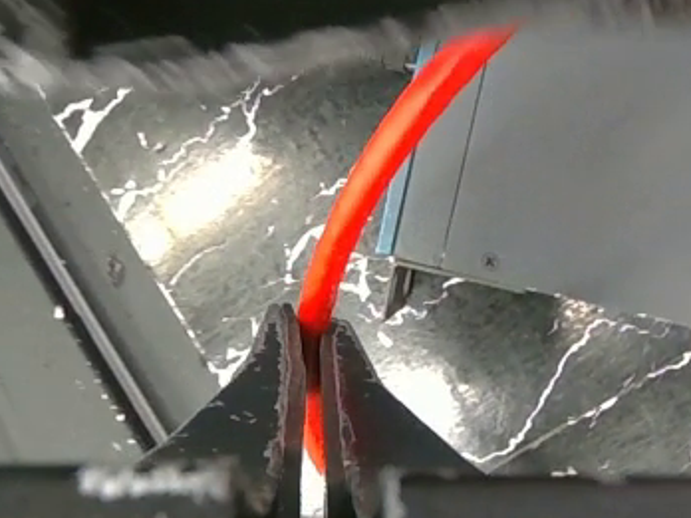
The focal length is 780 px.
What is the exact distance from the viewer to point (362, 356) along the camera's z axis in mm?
116

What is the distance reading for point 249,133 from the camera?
0.973 feet

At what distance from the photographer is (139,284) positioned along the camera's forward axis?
1.015 ft

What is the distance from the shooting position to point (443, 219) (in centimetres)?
23.8

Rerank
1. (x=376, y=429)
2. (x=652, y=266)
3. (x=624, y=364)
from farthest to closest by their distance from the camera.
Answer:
(x=624, y=364) > (x=652, y=266) > (x=376, y=429)

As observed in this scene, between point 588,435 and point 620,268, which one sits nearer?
point 620,268

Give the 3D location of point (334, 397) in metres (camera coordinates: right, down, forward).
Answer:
(-0.001, 0.018, 0.101)

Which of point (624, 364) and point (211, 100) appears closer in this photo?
point (624, 364)

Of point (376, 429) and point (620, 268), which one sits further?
point (620, 268)

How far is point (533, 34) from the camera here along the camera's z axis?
23.0 centimetres

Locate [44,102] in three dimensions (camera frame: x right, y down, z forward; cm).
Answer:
(-12.5, -6.5, 31.6)

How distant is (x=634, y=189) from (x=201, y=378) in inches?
6.85

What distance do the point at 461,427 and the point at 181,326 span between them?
0.114 m

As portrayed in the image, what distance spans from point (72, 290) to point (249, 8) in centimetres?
27.6

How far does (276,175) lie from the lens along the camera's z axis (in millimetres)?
295

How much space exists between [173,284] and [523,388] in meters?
0.138

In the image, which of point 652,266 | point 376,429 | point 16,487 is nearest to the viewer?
point 16,487

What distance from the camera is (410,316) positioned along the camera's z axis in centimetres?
28.5

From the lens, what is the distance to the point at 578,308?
10.72 inches

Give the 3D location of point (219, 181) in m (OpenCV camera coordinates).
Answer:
(-0.049, -0.030, 0.300)

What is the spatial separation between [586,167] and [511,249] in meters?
0.032

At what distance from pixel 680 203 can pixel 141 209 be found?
196 mm

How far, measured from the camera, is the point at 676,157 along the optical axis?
22.3 cm
